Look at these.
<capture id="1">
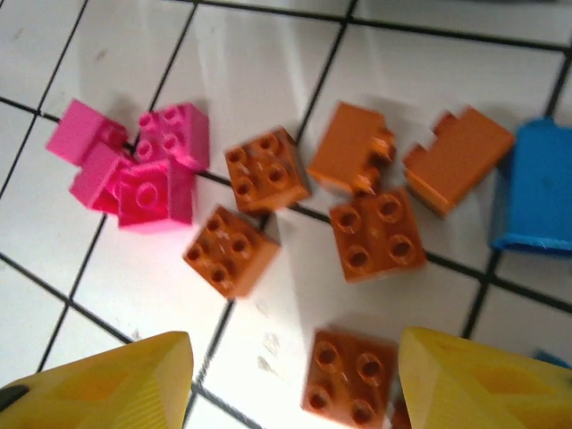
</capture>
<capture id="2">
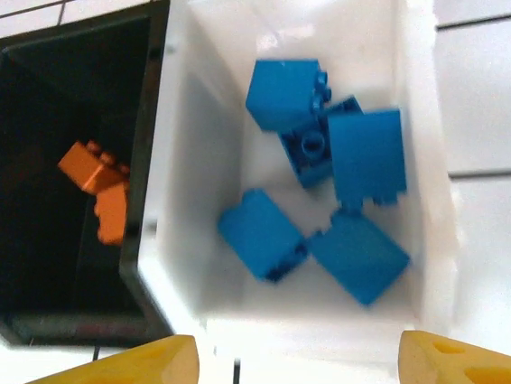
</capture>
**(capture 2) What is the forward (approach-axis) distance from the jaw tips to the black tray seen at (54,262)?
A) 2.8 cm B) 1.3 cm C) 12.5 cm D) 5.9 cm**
C) 12.5 cm

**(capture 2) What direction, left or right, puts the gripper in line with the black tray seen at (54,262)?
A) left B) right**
A) left

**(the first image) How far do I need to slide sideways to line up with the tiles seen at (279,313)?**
Left by 0.5 cm

